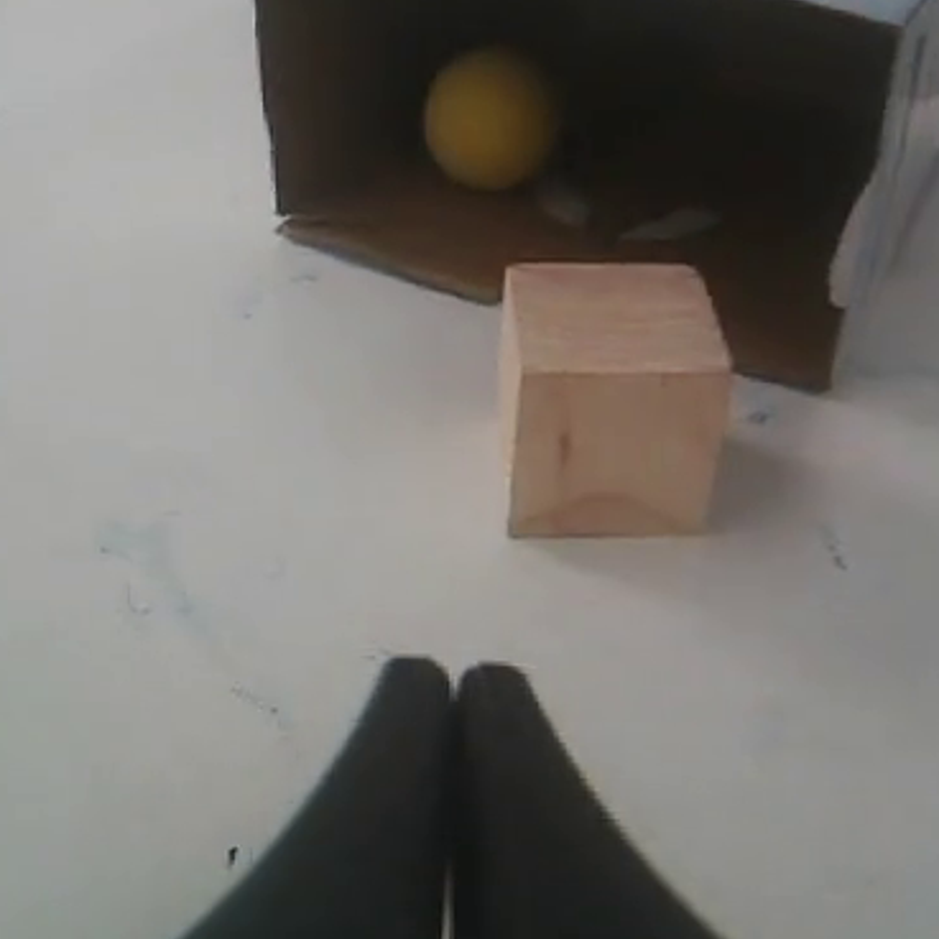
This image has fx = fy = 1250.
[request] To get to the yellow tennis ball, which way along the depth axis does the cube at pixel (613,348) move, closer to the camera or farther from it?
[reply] farther
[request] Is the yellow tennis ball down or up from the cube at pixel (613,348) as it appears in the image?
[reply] up
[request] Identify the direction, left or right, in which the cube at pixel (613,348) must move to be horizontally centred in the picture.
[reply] left
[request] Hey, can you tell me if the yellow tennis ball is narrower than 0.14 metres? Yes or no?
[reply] yes
